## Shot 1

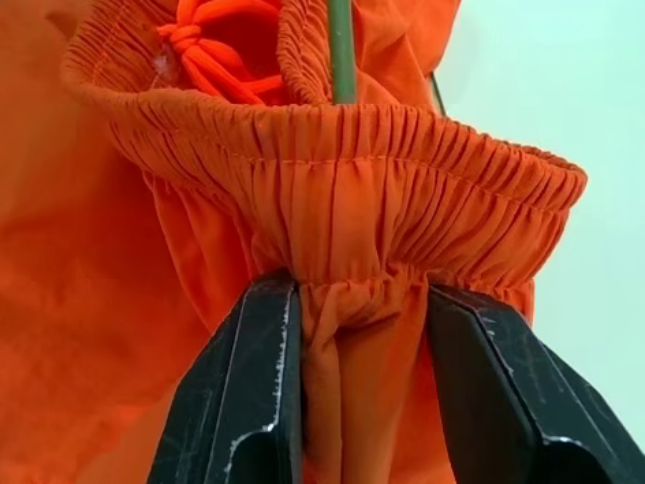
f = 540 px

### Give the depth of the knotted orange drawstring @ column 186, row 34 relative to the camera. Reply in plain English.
13.6 centimeters.

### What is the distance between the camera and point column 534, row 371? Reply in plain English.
Depth: 6.6 centimeters.

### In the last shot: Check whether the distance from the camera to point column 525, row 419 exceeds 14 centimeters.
No.

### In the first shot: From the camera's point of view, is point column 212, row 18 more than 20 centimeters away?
No.

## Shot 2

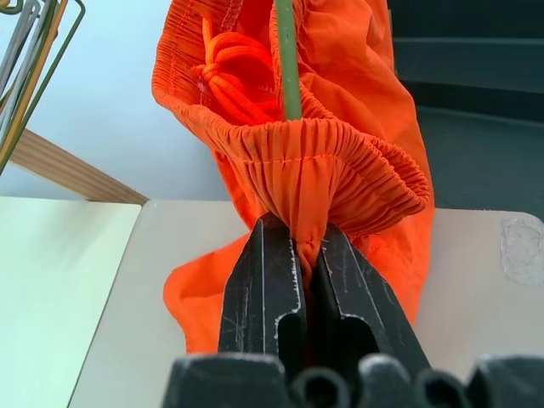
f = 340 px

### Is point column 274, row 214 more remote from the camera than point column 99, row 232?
No.

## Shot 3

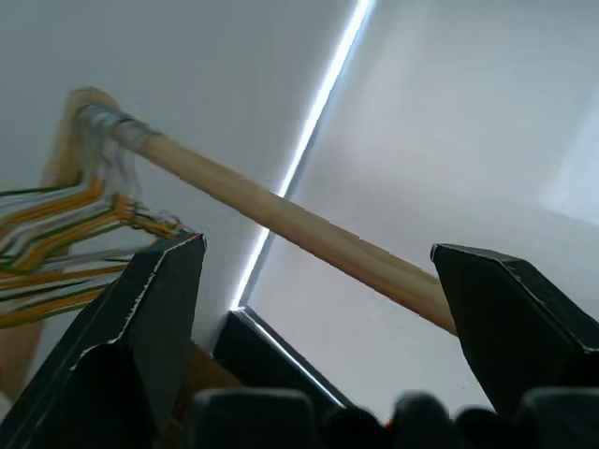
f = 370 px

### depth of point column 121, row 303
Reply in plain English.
I'd say 6.4 centimeters.

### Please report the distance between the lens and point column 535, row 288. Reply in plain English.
That's 7.0 centimeters.

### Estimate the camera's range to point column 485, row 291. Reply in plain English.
About 8.1 centimeters from the camera.

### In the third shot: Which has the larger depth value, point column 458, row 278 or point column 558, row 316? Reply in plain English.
Point column 458, row 278 is further away.

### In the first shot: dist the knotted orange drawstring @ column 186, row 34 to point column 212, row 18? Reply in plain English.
0.8 centimeters or so.

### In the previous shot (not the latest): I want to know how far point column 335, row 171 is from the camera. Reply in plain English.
The camera is 7.1 centimeters from point column 335, row 171.

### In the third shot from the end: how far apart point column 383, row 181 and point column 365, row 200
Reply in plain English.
Somewhere around 0.4 centimeters.

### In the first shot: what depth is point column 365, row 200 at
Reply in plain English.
It's about 8.3 centimeters away.

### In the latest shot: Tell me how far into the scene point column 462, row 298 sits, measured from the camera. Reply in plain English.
Roughly 9.0 centimeters.

